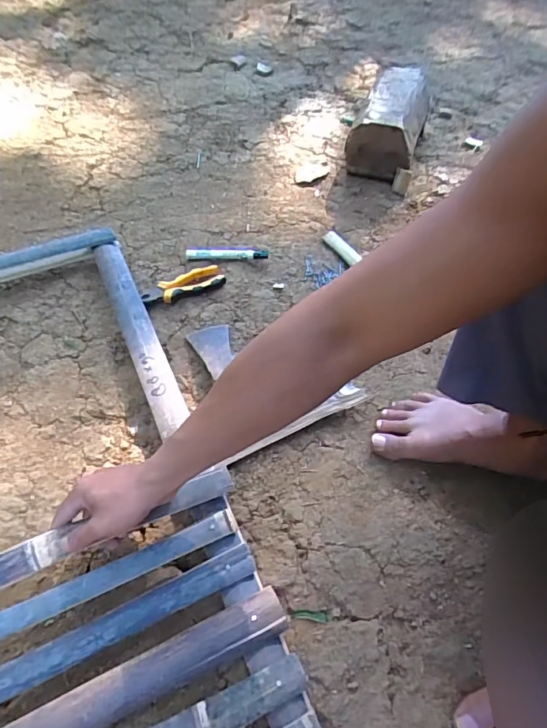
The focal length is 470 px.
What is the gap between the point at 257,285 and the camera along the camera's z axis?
2.636 ft

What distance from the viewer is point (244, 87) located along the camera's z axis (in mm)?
1220

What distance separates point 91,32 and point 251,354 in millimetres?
1485

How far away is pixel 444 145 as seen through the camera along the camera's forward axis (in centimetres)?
111.3

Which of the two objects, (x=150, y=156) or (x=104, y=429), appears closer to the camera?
(x=104, y=429)

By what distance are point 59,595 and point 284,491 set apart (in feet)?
0.88

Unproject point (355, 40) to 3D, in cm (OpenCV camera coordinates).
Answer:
(23.9, -94.4, 138.3)

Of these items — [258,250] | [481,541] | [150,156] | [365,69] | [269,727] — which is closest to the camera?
[269,727]

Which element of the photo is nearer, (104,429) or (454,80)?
(104,429)

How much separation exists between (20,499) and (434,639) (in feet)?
1.68

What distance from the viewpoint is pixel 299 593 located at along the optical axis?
0.53 m

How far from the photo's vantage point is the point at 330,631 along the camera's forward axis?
0.51 m

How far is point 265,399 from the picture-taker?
1.382 ft

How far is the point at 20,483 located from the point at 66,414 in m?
0.10

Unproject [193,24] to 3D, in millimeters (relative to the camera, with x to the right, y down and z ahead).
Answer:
(-245, -1038, 1451)

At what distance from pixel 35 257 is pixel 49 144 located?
1.421 feet

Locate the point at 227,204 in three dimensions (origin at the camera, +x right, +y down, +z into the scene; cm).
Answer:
(-9.2, -31.9, 94.9)

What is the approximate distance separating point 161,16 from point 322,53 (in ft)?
1.78

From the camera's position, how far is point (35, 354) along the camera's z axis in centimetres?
70.9

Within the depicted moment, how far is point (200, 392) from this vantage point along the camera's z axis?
26.75 inches

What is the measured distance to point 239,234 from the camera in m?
0.88

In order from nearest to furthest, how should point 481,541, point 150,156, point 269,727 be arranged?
1. point 269,727
2. point 481,541
3. point 150,156

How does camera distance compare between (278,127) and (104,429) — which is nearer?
(104,429)
